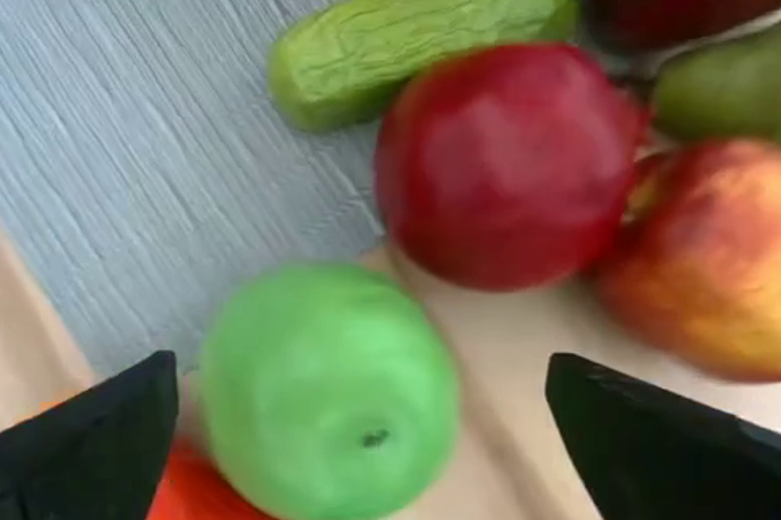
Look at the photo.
Suppose a tracker confused the two and placed the red-yellow apple @ (723, 253) at the cucumber's location. In the image, is its error toward the left or right?
left
For a person standing opposite the camera and facing it, which side of the green apple @ (326, 391) is the red-yellow apple @ (723, 253) on from their point of view, right or left?
left
A list of the two items meant to run from left to right was accidentally written right to left. Which item heads that mistaken list, the red apple @ (504, 166) or the green apple @ (326, 391)?
the red apple
